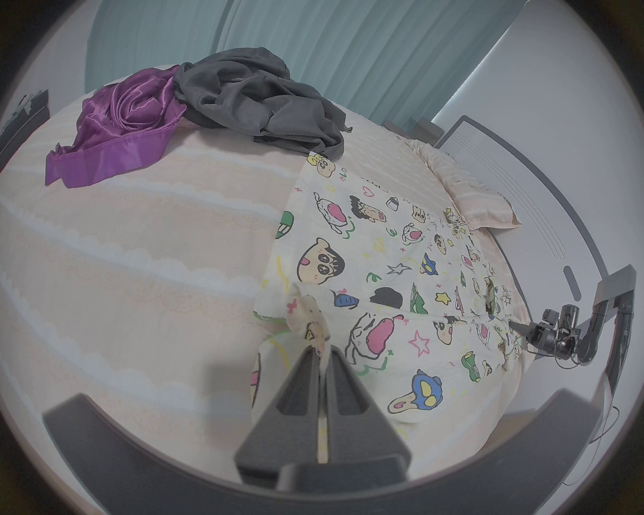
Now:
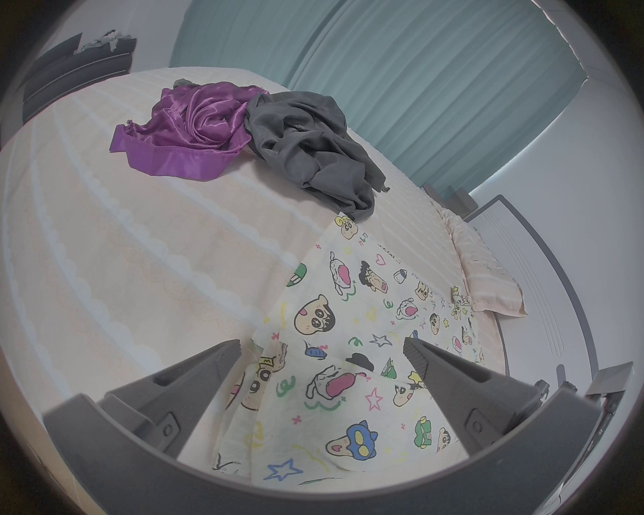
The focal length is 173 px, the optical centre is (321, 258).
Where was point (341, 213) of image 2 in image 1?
[312, 153]
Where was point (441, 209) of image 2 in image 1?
[409, 141]
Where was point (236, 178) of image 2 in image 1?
[182, 152]
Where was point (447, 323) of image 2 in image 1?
[451, 243]
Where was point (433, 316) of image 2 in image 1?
[436, 237]
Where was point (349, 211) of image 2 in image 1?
[319, 150]
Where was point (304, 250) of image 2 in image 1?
[282, 199]
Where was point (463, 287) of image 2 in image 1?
[454, 209]
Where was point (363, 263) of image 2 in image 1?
[352, 197]
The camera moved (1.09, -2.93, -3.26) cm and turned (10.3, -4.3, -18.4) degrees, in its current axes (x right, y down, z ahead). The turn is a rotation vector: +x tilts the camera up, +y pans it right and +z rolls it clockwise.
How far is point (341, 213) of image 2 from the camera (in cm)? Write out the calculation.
In image 1: (312, 153)
Lens distortion: too large to triangulate
Depth ≈ 28.1 cm
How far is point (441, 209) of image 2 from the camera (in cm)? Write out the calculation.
In image 1: (409, 141)
Lens distortion: too large to triangulate
Depth ≈ 90.3 cm
